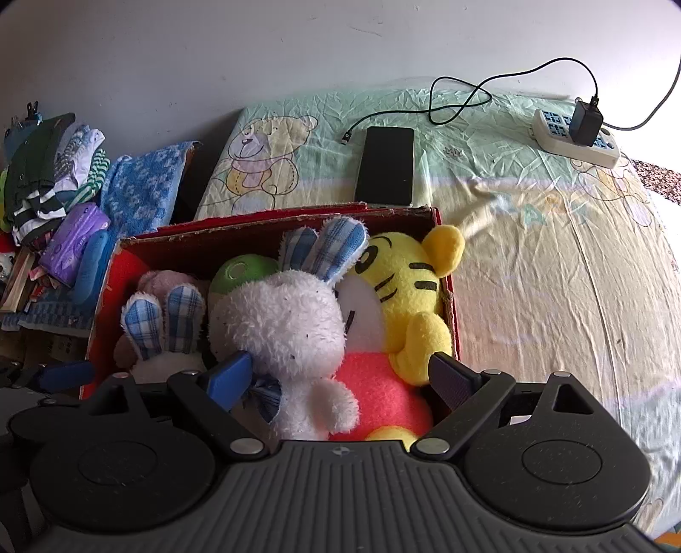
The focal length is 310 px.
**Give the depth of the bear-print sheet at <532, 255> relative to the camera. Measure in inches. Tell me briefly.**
Roughly 13.2 inches from the viewpoint.

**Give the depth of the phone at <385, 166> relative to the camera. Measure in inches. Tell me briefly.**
Roughly 16.2 inches from the viewpoint.

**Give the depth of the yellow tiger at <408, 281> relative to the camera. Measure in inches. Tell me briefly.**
Roughly 7.3 inches from the viewpoint.

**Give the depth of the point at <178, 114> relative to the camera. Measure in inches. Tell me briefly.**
Roughly 22.6 inches from the viewpoint.

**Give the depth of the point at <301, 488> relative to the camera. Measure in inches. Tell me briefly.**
Roughly 1.8 inches from the viewpoint.

